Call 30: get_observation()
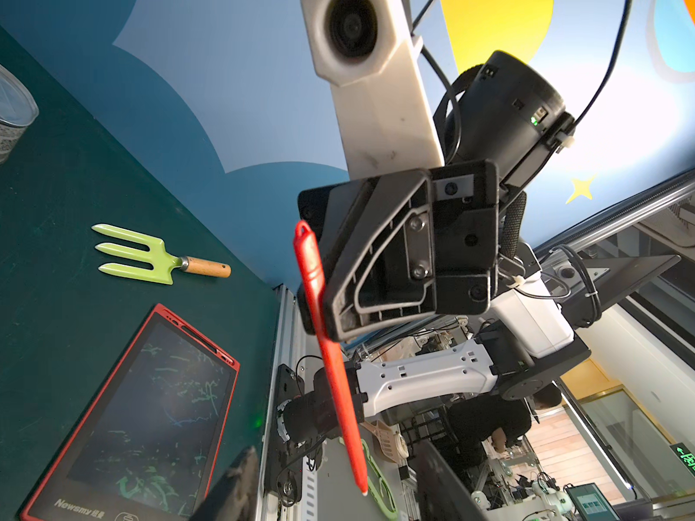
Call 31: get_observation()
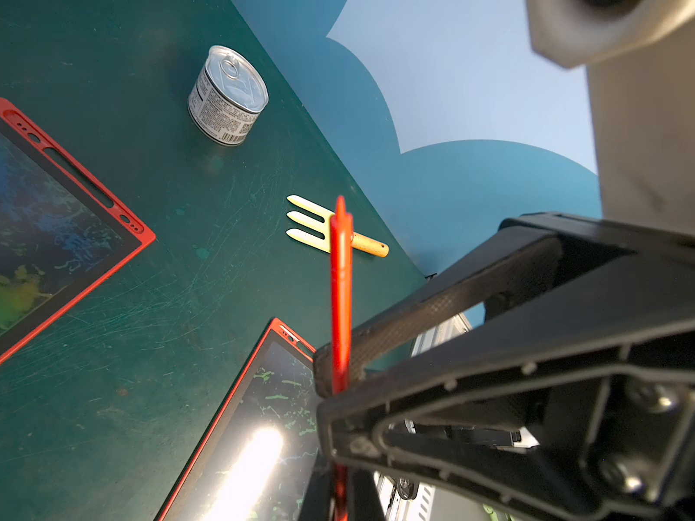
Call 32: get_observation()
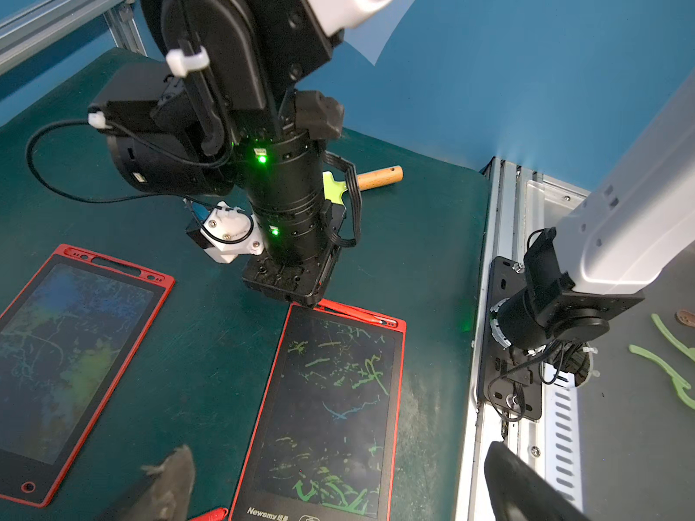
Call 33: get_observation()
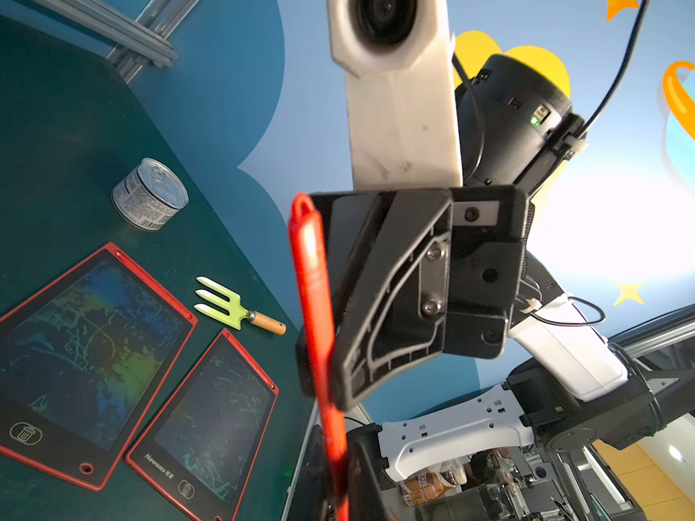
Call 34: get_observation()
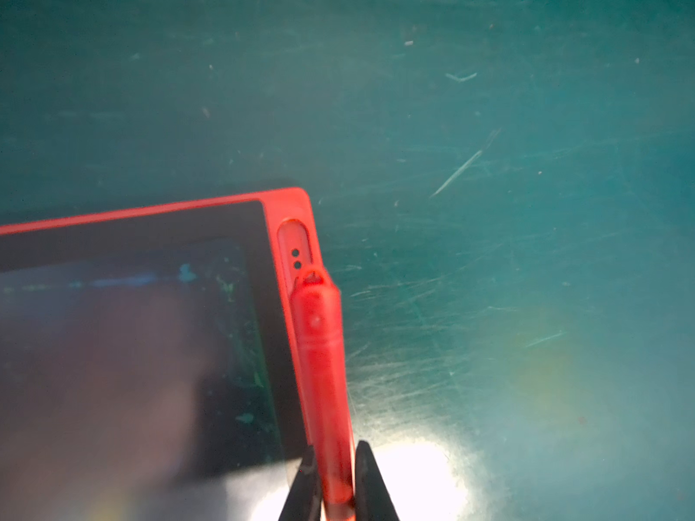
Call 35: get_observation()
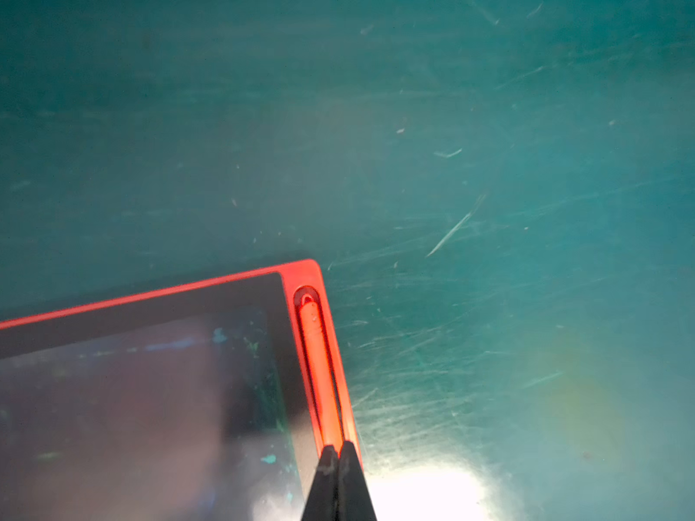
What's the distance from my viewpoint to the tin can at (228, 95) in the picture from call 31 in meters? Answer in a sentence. The depth at the tin can at (228, 95) in the picture from call 31 is 0.322 m.
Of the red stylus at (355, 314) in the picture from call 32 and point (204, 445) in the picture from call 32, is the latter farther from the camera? no
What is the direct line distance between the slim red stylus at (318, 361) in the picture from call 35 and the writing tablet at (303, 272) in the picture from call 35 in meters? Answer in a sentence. The estimated distance from the writing tablet at (303, 272) in the picture from call 35 to the slim red stylus at (318, 361) in the picture from call 35 is 0.032 m.
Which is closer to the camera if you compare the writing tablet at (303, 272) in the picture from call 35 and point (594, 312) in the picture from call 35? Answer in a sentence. Measured from the camera, the closer of the writing tablet at (303, 272) in the picture from call 35 and point (594, 312) in the picture from call 35 is the writing tablet at (303, 272) in the picture from call 35.
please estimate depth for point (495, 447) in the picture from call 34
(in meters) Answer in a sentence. As far as I can tell, point (495, 447) in the picture from call 34 is 0.117 m from the camera.
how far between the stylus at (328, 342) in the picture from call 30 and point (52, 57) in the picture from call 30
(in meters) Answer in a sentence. The straight-line distance between the stylus at (328, 342) in the picture from call 30 and point (52, 57) in the picture from call 30 is 0.569 m.
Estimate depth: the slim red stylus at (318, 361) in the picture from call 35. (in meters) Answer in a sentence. The camera sees the slim red stylus at (318, 361) in the picture from call 35 at a depth of 0.109 m.
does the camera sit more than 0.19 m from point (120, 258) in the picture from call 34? no
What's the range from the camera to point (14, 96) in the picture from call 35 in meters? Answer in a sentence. In camera coordinates, point (14, 96) in the picture from call 35 has a depth of 0.104 m.
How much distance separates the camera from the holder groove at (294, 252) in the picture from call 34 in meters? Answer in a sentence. Seen from the camera, the holder groove at (294, 252) in the picture from call 34 lies at a depth of 0.099 m.
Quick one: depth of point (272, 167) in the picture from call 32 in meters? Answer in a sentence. As far as I can tell, point (272, 167) in the picture from call 32 is 0.179 m from the camera.
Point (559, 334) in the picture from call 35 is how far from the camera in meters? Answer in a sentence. The depth of point (559, 334) in the picture from call 35 is 0.133 m.
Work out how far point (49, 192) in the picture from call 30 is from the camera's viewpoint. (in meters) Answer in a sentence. Seen from the camera, point (49, 192) in the picture from call 30 lies at a depth of 0.313 m.
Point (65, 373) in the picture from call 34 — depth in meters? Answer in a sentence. The camera sees point (65, 373) in the picture from call 34 at a depth of 0.081 m.
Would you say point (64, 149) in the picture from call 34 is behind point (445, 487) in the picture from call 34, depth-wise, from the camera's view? no
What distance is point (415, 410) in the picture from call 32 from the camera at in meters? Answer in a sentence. Point (415, 410) in the picture from call 32 sits 0.309 m from the camera.
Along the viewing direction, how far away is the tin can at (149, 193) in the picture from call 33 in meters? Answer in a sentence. The distance from the camera to the tin can at (149, 193) in the picture from call 33 comes out to 0.383 m.
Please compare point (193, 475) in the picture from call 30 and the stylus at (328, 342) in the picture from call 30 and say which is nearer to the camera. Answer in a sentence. Of point (193, 475) in the picture from call 30 and the stylus at (328, 342) in the picture from call 30, the shallower in depth is the stylus at (328, 342) in the picture from call 30.
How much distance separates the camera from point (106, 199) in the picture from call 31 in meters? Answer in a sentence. The depth at point (106, 199) in the picture from call 31 is 0.257 m.
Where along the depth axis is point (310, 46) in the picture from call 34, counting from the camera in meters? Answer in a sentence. The distance from the camera to point (310, 46) in the picture from call 34 comes out to 0.102 m.
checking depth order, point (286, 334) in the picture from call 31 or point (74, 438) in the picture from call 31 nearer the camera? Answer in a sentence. Comparing point (286, 334) in the picture from call 31 and point (74, 438) in the picture from call 31, the smaller distance from the camera belongs to point (74, 438) in the picture from call 31.
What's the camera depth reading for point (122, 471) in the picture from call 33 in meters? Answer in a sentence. The distance from the camera to point (122, 471) in the picture from call 33 is 0.249 m.
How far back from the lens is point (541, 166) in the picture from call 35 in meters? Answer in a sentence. Point (541, 166) in the picture from call 35 is at a depth of 0.138 m.
